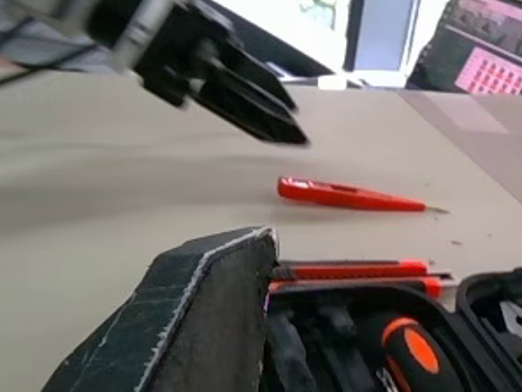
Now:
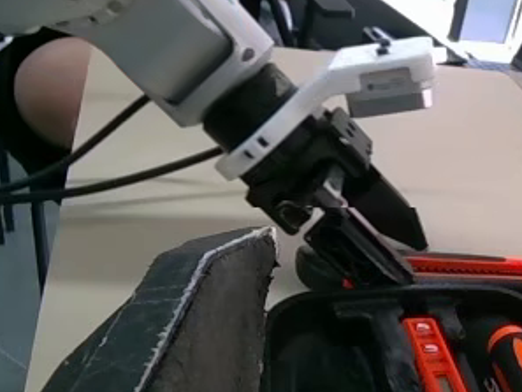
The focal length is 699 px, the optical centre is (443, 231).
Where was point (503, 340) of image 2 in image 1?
[395, 332]
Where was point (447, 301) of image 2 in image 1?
[338, 300]
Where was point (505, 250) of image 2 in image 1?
[398, 254]
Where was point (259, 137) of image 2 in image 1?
moved
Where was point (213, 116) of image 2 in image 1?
moved
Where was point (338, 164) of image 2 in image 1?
moved
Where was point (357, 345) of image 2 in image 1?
hidden
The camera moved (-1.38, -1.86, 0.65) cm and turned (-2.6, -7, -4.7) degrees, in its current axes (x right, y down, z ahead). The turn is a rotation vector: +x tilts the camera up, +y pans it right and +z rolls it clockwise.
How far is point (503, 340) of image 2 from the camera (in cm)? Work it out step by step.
Same point in image 1: (395, 332)
Lens distortion: small
With the camera's turn undone = (395, 332) rotated by (2.6, 7, 4.7) degrees = (474, 299)
Parallax in y = 299 − 340 = -41 px
Pixels from centre = 299 − 231 = 68 px
Depth = (focal length × move down − pixels from centre × move ahead) ÷ parallax = (699 × (-1.86) − 68 × 0.65) ÷ (-41) = (-1300.14 − 44.2) ÷ (-41) = -1344.34 ÷ (-41) = 32.8 cm
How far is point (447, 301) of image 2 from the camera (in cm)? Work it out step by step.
Same point in image 1: (338, 300)
Lens distortion: small
With the camera's turn undone = (338, 300) rotated by (2.6, 7, 4.7) degrees = (420, 262)
Parallax in y = 262 − 301 = -39 px
Pixels from centre = 262 − 231 = 31 px
Depth = (focal length × move down − pixels from centre × move ahead) ÷ parallax = (699 × (-1.86) − 31 × 0.65) ÷ (-39) = (-1300.14 − 20.15) ÷ (-39) = -1320.29 ÷ (-39) = 33.9 cm
